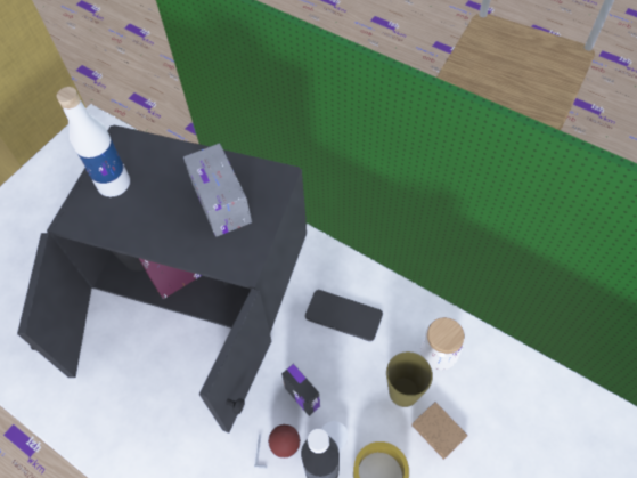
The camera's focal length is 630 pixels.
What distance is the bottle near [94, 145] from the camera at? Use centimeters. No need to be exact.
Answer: 101
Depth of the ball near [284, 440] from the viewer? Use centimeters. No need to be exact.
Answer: 107
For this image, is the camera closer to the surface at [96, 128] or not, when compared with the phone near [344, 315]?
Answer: yes
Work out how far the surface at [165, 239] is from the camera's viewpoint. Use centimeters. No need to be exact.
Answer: 108
